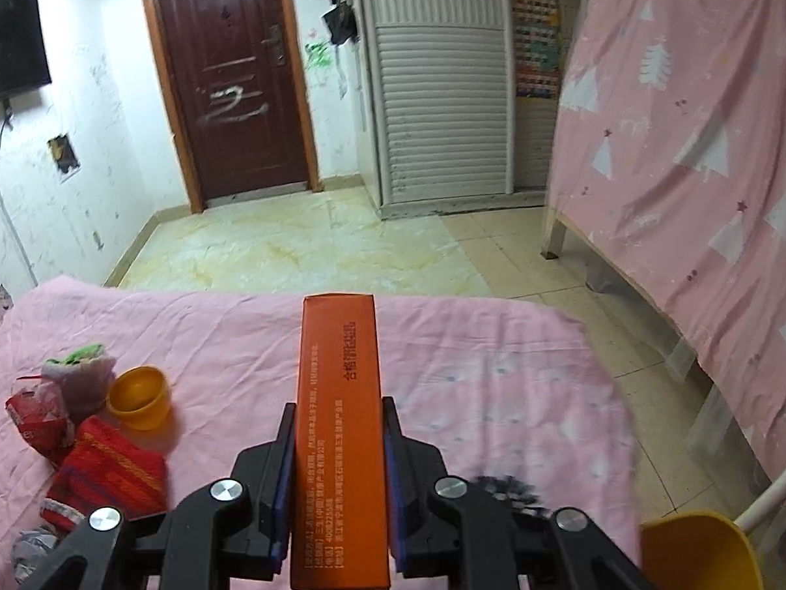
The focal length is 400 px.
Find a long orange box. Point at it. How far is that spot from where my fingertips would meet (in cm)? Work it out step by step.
Where the fingertips would meet: at (339, 426), depth ≈ 12.9 cm
Long orange box: at (341, 432), depth ≈ 10.1 cm
Forward = object depth - fingertip depth = 10.1 - 12.9 = -2.8 cm
Right of the fingertips ≈ 0.0 cm
Down from the fingertips ≈ -0.6 cm
Total distance = sqrt(forward^2 + right^2 + down^2) = sqrt((-2.8)^2 + 0.0^2 + (-0.6)^2) = 2.9 cm
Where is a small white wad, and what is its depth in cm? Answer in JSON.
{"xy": [32, 546], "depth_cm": 12.5}
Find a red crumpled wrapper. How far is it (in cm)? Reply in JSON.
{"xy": [38, 416], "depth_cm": 17.2}
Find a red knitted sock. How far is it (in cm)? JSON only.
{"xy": [113, 474], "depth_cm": 16.5}
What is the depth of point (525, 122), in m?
1.838
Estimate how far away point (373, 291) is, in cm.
160.9
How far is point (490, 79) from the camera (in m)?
1.653
